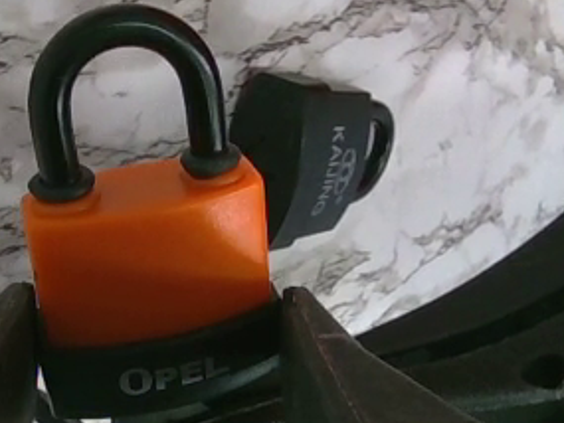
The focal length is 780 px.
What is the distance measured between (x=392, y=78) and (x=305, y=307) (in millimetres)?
208

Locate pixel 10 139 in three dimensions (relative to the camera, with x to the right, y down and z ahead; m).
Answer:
(-0.069, -0.018, 0.190)

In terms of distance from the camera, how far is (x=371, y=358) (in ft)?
0.355

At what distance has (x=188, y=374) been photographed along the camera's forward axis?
0.139m

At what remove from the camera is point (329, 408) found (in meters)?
0.092

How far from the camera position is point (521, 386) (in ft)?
0.512

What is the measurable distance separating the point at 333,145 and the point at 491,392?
0.117 metres

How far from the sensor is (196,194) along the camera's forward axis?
130 millimetres

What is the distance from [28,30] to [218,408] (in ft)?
0.330

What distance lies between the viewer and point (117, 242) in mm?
127

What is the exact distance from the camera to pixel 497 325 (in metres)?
0.172

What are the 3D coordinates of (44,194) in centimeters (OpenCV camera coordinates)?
(-3.9, -0.3, 12.5)

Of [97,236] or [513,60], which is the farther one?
[513,60]

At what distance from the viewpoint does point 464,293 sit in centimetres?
18.1

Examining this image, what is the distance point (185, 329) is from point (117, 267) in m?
0.018

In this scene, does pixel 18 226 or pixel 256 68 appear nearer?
pixel 18 226

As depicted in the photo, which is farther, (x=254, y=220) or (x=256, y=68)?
(x=256, y=68)

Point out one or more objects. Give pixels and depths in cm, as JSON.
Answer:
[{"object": "padlock", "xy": [147, 244], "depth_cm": 12.9}, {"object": "black shackle", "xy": [127, 22], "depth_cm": 11.7}]
